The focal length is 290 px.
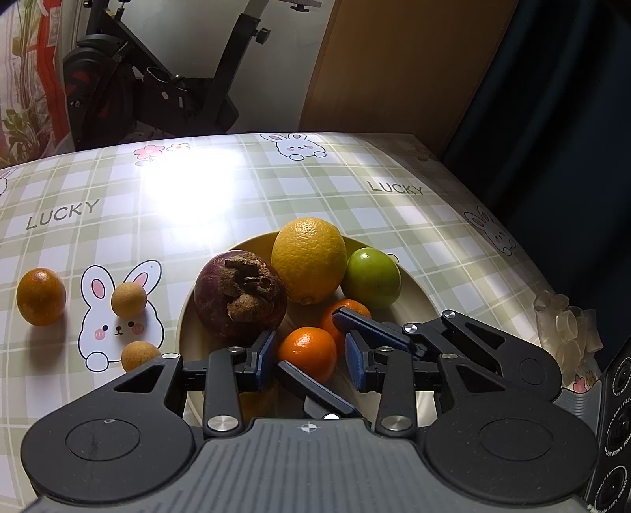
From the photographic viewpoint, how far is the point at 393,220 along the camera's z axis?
12.97 inches

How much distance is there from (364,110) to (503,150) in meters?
0.29

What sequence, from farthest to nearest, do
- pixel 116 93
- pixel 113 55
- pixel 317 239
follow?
pixel 116 93
pixel 113 55
pixel 317 239

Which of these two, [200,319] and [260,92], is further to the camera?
[260,92]

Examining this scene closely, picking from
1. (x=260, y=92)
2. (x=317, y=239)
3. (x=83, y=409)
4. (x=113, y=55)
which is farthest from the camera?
(x=260, y=92)

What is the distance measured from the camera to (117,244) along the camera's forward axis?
221 millimetres

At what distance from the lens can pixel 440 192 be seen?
0.41 metres

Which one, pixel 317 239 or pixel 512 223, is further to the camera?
pixel 512 223

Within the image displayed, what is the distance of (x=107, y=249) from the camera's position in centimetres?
21.4

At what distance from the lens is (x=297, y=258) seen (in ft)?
0.64

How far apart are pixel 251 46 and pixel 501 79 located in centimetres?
95.3

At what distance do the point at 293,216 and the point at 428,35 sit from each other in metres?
0.44

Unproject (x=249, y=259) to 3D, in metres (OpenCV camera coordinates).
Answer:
(-0.035, -0.004, 0.169)

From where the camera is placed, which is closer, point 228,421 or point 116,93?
point 228,421

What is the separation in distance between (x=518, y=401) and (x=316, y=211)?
270 millimetres

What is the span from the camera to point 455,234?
0.35 meters

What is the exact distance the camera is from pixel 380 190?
363mm

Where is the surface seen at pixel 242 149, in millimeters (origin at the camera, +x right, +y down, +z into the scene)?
(-86, -150, 353)

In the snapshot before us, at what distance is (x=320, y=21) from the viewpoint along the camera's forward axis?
0.84m

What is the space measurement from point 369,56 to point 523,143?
0.32m

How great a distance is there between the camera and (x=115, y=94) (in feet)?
2.44

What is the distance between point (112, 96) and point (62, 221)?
2.945 feet

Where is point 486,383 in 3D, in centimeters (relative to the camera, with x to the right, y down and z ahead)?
(5.4, 3.5, 7.2)
